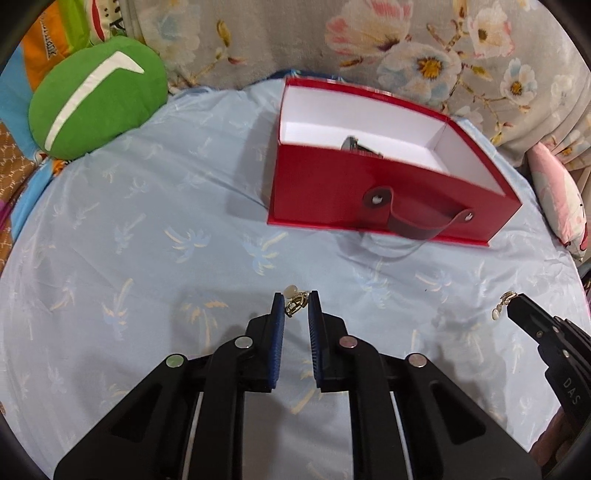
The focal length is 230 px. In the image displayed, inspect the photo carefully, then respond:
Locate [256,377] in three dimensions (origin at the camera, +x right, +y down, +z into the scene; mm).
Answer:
(-13, 47, 66)

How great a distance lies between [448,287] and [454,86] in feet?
1.81

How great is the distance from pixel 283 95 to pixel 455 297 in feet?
1.03

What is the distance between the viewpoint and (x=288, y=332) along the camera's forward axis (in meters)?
0.17

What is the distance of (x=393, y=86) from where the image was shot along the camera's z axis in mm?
430

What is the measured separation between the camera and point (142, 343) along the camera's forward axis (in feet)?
0.46

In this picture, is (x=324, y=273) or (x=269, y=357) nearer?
(x=269, y=357)

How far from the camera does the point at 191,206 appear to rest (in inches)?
9.21

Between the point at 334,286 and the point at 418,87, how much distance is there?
0.55 meters

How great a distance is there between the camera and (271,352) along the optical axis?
0.08 m

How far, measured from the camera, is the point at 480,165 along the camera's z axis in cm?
27.0

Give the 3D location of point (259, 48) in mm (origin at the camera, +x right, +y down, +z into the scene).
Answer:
(-79, -418, 362)

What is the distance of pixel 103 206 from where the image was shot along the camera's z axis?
0.723 feet

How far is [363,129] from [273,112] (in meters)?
0.17

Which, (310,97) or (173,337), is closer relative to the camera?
(173,337)

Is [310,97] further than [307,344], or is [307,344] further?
[310,97]

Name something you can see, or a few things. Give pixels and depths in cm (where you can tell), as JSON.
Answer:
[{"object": "red open box", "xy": [317, 184], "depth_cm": 19.2}, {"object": "pale bead", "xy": [291, 290]}, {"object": "pink pillow", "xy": [557, 206]}, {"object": "green round cushion", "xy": [96, 107]}]

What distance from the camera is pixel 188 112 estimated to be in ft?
1.19
